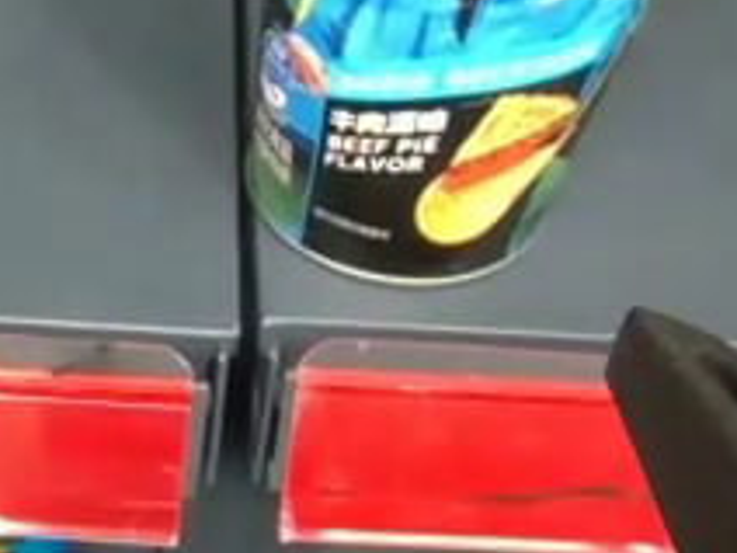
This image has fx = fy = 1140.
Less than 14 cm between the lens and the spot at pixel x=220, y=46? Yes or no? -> no
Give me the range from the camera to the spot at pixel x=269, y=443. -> around 24 cm
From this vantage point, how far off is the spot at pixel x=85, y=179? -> around 26 cm
